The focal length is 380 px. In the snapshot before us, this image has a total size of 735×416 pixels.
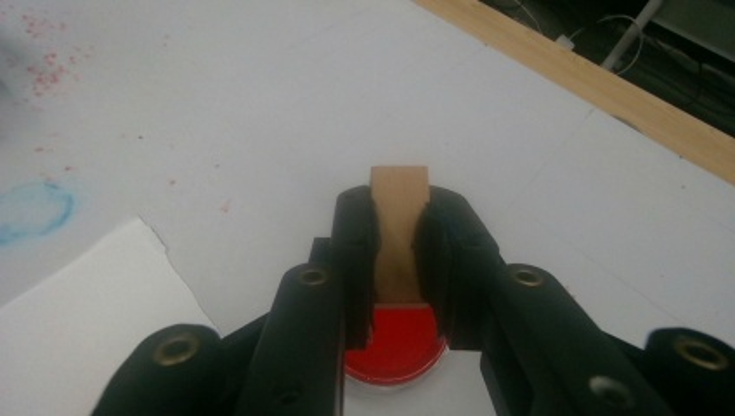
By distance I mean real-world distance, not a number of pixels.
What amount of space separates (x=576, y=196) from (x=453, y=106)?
0.401 ft

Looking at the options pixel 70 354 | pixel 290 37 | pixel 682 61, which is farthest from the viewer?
pixel 682 61

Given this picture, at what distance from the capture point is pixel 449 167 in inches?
11.31

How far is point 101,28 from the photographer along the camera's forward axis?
1.101 feet

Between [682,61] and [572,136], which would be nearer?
[572,136]

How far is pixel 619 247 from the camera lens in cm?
26.3

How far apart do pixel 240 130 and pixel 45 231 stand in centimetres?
13.7

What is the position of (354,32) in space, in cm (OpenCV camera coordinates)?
(-1.2, -17.3, 36.9)

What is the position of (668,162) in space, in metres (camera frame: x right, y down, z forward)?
(0.252, -0.038, 0.313)

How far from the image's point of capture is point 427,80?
1.115 ft

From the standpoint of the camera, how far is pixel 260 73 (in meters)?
0.324

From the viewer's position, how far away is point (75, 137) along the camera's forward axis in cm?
27.0

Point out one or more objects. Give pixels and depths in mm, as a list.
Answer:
- small wooden block (399, 184): 96 mm

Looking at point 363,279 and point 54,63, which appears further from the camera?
point 54,63

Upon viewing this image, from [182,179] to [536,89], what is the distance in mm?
311

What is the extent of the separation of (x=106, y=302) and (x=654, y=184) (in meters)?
0.392

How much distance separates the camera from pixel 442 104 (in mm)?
324

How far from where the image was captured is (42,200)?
242mm
